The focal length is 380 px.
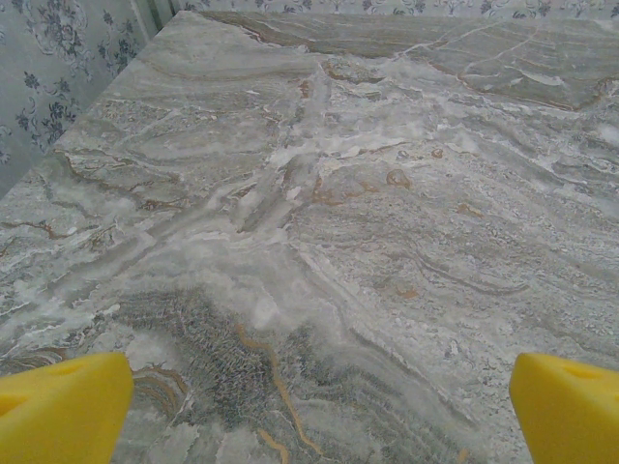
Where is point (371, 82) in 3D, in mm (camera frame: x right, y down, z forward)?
(44, -114, 287)

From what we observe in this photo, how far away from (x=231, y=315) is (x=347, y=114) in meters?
0.16

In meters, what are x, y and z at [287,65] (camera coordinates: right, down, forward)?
(-0.022, -0.138, 0.311)

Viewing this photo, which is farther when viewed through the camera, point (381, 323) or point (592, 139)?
point (592, 139)

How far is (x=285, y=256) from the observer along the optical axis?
0.19m

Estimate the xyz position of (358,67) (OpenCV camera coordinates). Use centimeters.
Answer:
(3.5, -13.2, 30.3)

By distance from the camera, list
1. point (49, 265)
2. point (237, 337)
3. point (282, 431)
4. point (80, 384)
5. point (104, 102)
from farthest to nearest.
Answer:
point (104, 102) > point (49, 265) > point (237, 337) > point (282, 431) > point (80, 384)

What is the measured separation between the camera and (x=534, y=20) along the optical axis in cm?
33.7

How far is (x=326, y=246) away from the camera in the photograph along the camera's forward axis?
0.637ft

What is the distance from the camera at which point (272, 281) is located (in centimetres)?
18.3

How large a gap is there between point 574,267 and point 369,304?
10.0 cm

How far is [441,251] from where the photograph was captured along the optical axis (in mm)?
189

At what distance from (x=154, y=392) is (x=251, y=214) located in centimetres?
10.0

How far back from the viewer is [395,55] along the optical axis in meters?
0.31

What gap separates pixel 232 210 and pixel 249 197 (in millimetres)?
12

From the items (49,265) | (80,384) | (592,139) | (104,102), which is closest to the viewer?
(80,384)

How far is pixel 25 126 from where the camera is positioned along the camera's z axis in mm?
296

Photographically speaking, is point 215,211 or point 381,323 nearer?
point 381,323

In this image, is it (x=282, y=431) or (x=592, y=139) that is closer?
(x=282, y=431)

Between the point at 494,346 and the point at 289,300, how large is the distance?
9.0 cm

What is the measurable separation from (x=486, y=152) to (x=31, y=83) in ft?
1.13

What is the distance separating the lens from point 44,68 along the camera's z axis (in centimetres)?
30.7

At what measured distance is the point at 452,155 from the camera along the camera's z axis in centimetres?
23.2
